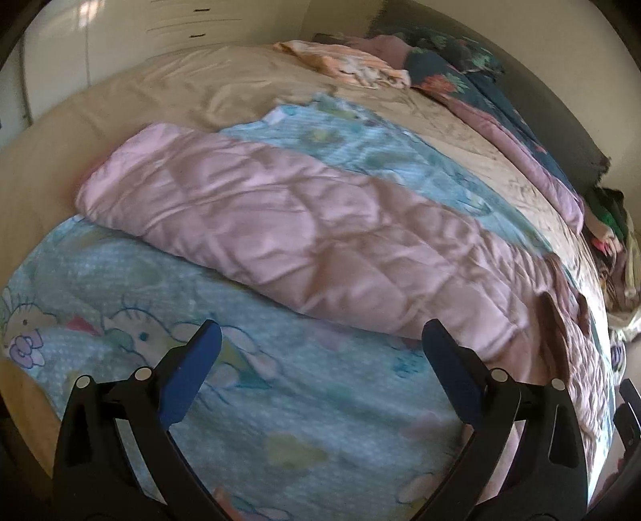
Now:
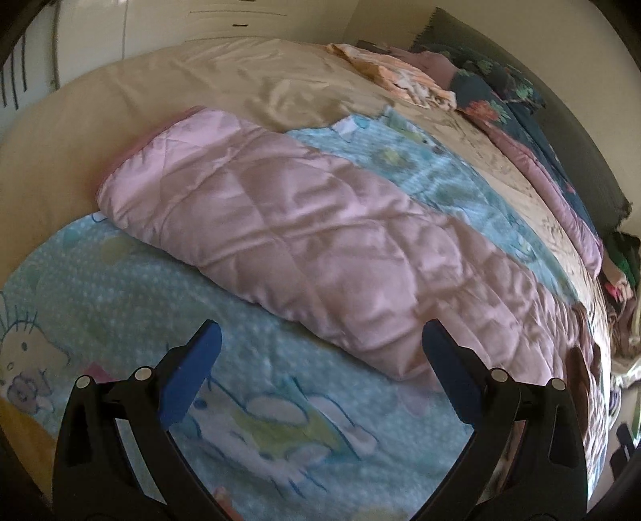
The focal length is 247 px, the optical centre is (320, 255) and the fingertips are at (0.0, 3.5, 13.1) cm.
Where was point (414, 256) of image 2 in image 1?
[315, 208]
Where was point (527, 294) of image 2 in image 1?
[464, 238]
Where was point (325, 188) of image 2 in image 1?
[236, 167]
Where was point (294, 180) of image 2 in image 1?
[210, 165]
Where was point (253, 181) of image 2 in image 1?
[181, 172]
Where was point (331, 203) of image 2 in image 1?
[237, 177]
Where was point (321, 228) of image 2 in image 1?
[226, 195]
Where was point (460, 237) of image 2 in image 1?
[380, 193]
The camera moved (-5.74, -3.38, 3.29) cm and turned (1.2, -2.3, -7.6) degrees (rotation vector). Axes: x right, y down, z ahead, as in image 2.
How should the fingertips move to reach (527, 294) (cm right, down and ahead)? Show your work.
In image 1: (464, 238)
Lens distortion: too large to triangulate
Estimated depth ≈ 19.0 cm
Right of the camera ≈ 22.0 cm
Down from the camera ≈ 4.2 cm
From the fingertips = (right, down, depth) - fingertips = (22.0, 4.2, 19.0) - (0.0, 3.5, 13.1) = (22.0, 0.7, 5.9) cm
Is that point where the fingertips would close? no
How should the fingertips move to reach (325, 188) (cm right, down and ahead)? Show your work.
In image 1: (236, 167)
Lens distortion: too large to triangulate
Estimated depth ≈ 15.9 cm
Right of the camera = (x - centre x) * depth / focal length = (325 - 320) * 15.9 / 247 = 0.3 cm
Down from the camera = (y - centre y) * depth / focal length = (188 - 255) * 15.9 / 247 = -4.3 cm
From the fingertips = (right, down, depth) - fingertips = (0.3, -4.3, 15.9) - (0.0, 3.5, 13.1) = (0.3, -7.8, 2.8) cm
Is that point where the fingertips would close? no
